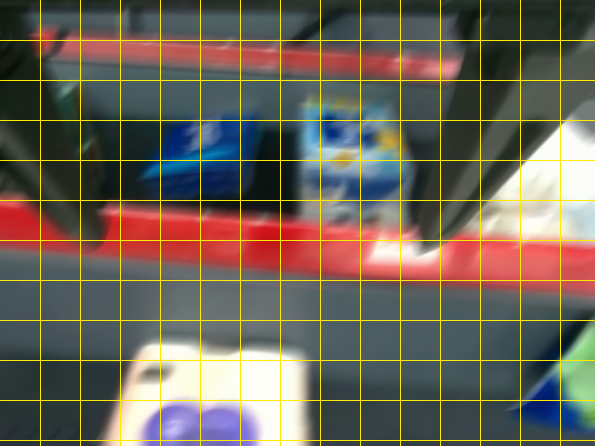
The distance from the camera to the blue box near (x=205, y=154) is 0.584 metres.
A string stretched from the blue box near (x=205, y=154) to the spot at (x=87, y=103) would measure 0.249 metres.
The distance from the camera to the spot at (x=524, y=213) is 0.620 metres.
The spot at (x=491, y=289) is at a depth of 0.317 metres.
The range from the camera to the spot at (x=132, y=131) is 0.696 metres.
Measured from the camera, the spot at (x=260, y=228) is 0.310 metres away.
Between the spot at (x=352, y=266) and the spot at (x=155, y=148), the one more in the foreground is the spot at (x=352, y=266).
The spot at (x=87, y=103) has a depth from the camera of 0.665 metres.
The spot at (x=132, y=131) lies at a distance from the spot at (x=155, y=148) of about 0.046 metres.
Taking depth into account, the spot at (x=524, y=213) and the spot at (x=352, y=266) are 0.441 metres apart.
